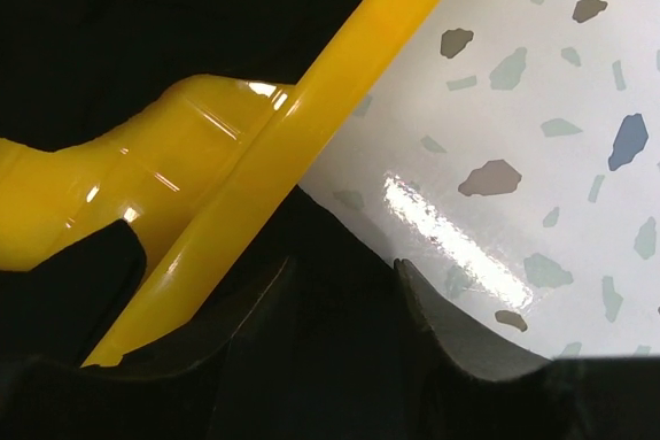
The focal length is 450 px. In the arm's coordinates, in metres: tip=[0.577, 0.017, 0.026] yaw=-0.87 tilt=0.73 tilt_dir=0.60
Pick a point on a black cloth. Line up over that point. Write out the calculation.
Black cloth: pixel (56, 308)
Going straight down, the gripper lands at: (343, 264)
Gap right in the picture ≈ -0.071 m
Gap up in the picture ≈ 0.001 m
Picture right, in the arm's axes = (cos(yaw), sin(yaw)) = (cos(-0.87), sin(-0.87)) = (0.645, -0.764)
Picture up, in the arm's axes = (-sin(yaw), cos(yaw)) = (0.764, 0.645)
Move = gap right · picture right + gap up · picture up = -0.071 · (0.645, -0.764) + 0.001 · (0.764, 0.645) = (-0.045, 0.055) m
New position = tip + move = (0.577, 0.017) + (-0.045, 0.055) = (0.532, 0.072) m
Length of the move = √((-0.045)² + 0.055²) = 0.071 m
Lined up before the move (within 0.02 m)? 0.071 ≥ 0.02, so no
